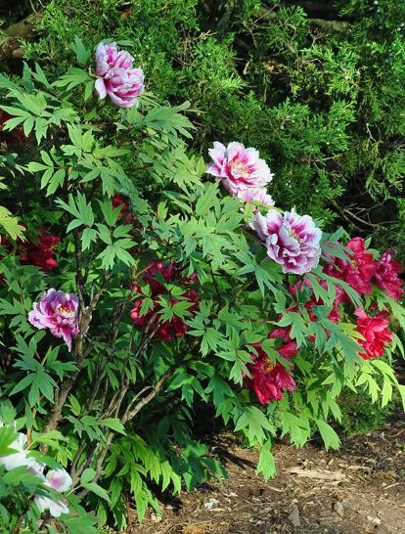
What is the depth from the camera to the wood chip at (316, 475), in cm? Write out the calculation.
Edge pixels: (285, 471), (345, 477)
Real size across the line of sight ≈ 30.0 cm
Size in pixels = √((345 − 285)² + (477 − 471)²) = 60 px
Focal length ≈ 940 px
Distance = focal length × real size / size in pixels = 940 × 30.0 / 60 = 470.0 cm
